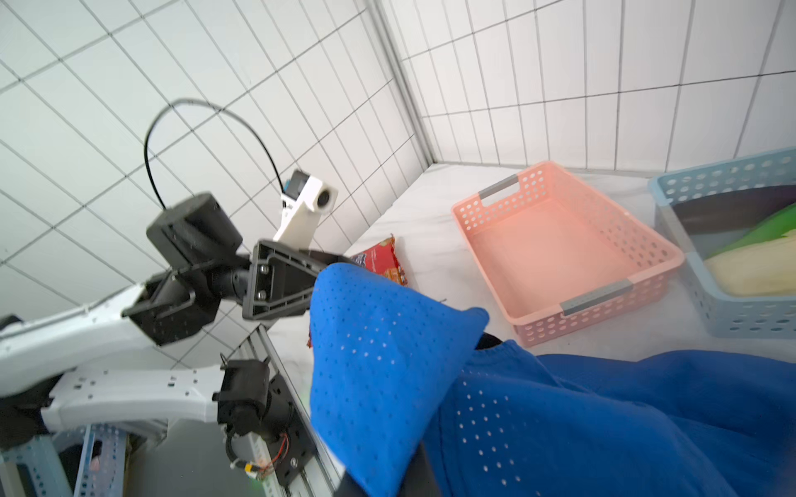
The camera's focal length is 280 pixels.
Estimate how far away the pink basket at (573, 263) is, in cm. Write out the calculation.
Physical size ≈ 29.3 cm
Opposite edges: (533, 166), (609, 317)
Apparent size = √((609 - 533)² + (317 - 166)²) = 169 px
Depth = focal length · physical size / apparent size = 280 · 29.3 / 169 = 48.5 cm
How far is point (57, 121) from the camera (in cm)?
45.5
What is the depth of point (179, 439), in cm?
61.1
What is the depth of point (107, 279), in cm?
54.1
